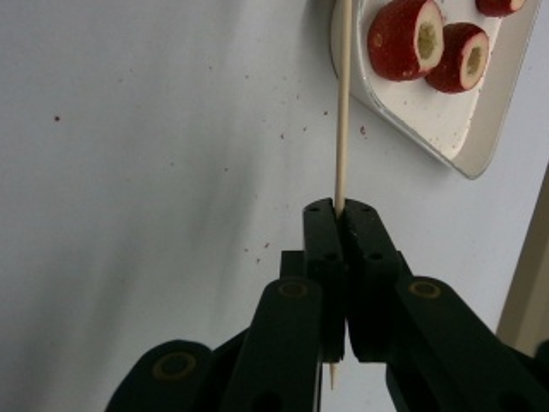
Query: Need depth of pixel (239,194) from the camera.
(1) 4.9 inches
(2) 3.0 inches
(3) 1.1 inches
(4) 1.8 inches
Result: 1
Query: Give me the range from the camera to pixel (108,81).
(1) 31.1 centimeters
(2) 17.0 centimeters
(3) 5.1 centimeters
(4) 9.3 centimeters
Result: 4
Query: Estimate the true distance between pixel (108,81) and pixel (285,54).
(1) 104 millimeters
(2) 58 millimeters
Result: 2
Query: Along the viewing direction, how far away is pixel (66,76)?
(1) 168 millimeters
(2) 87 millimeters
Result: 2
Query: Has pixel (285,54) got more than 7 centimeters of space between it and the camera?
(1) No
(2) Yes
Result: 2
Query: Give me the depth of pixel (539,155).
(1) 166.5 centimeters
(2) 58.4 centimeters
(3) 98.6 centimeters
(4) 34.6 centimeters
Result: 4
